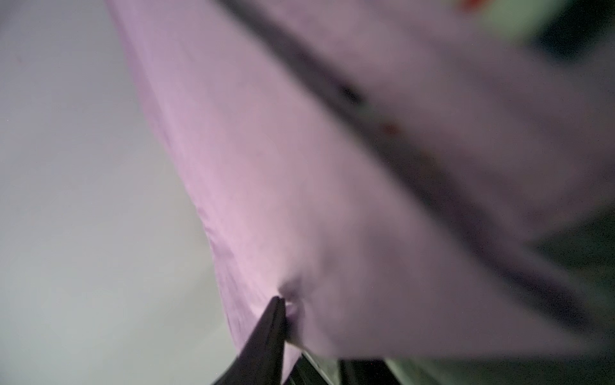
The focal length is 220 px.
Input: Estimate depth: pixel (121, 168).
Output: 14 inches
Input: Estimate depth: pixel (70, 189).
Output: 13 inches
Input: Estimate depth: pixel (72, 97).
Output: 13 inches
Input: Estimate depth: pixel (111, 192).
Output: 14 inches
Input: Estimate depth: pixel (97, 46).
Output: 13 inches
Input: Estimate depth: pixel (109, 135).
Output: 14 inches
